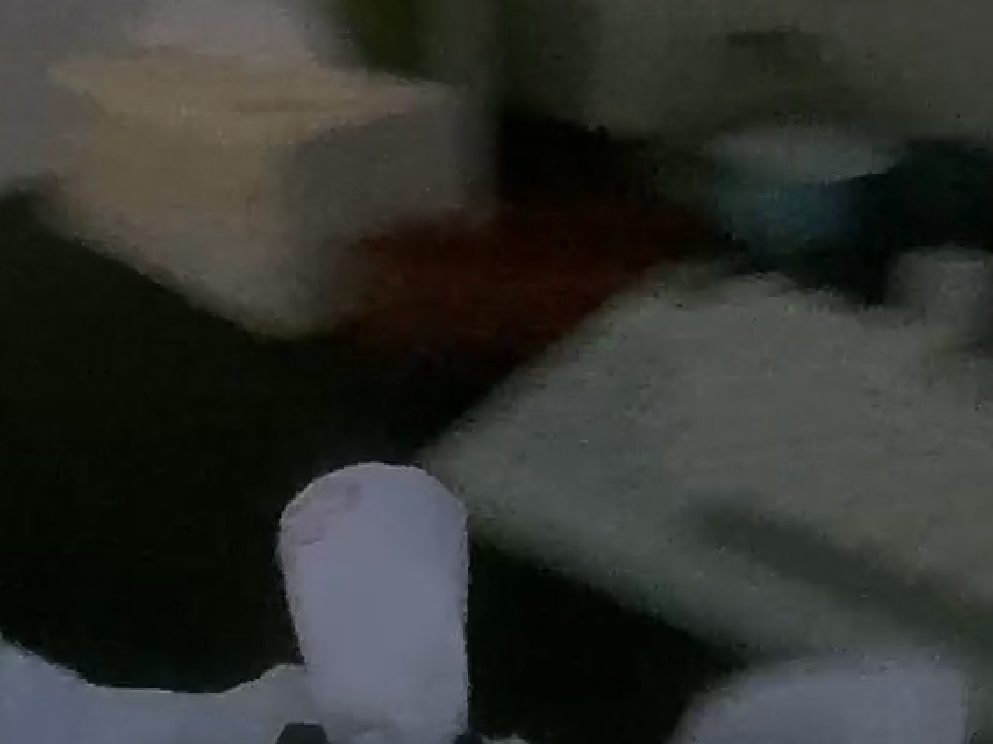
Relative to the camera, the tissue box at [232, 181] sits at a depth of 45.2 cm.
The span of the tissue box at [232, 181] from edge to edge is 9.8 cm.
